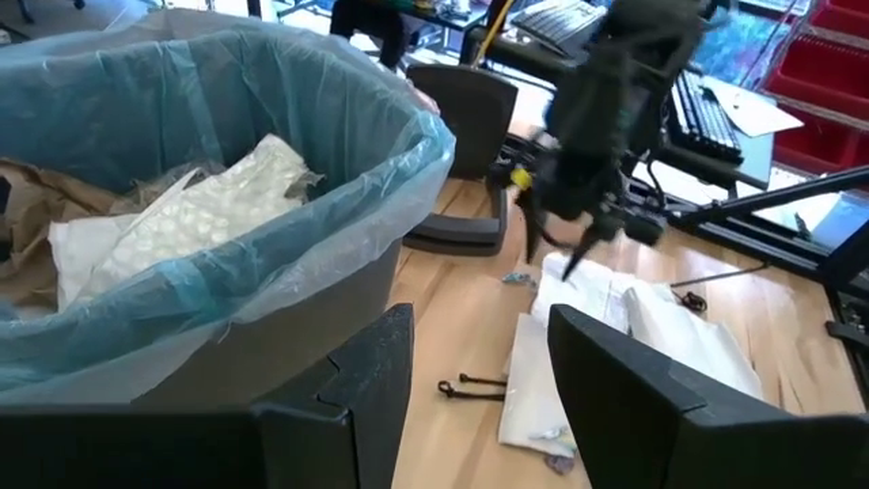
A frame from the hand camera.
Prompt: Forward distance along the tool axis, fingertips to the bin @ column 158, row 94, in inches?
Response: ~7.5in

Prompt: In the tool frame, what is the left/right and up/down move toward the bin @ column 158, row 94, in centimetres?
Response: 18.6cm to the left, 5.3cm up

